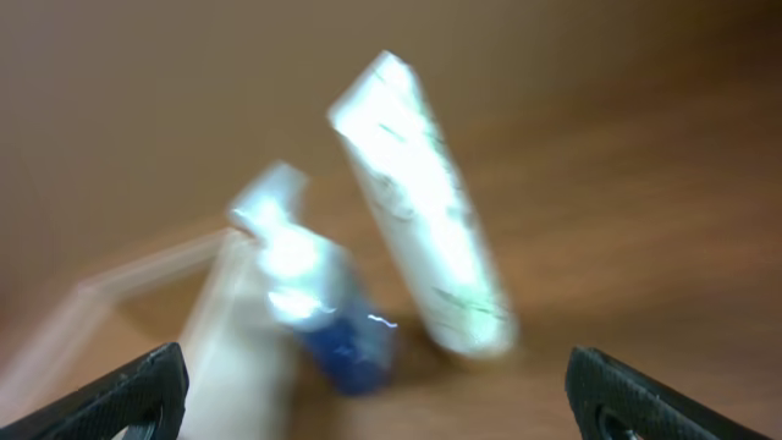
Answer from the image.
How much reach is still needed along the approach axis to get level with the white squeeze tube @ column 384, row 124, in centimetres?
approx. 13 cm

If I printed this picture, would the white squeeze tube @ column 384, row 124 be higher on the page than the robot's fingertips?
yes

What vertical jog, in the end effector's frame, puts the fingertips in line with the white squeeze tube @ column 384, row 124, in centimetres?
up by 3 cm

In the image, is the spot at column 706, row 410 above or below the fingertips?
below

